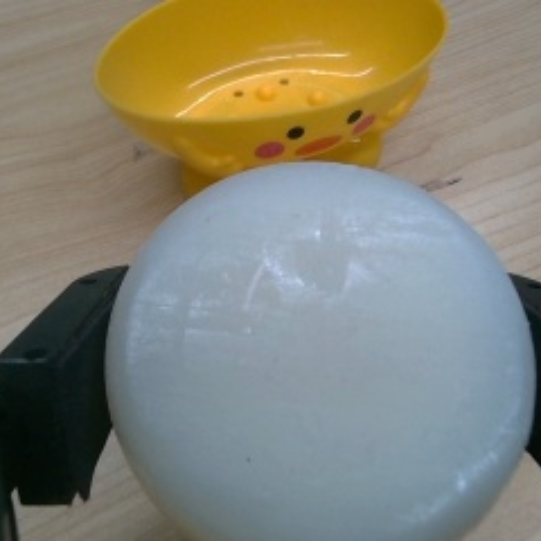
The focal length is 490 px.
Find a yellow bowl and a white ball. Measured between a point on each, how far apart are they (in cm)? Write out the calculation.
Yellow bowl: at (253, 84), depth: about 20.1 cm
White ball: at (318, 361), depth: about 6.8 cm
Offset in the image plane: about 9.0 cm
Depth offset = 20.1 - 6.8 = 13.3 cm
Straight-line distance = sqrt(offset in the image plane^2 + depth offset^2) = sqrt(9.0^2 + 13.3^2) = 16.1 cm
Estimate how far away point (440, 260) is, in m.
0.07
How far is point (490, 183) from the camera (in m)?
0.21
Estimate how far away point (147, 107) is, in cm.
17.7
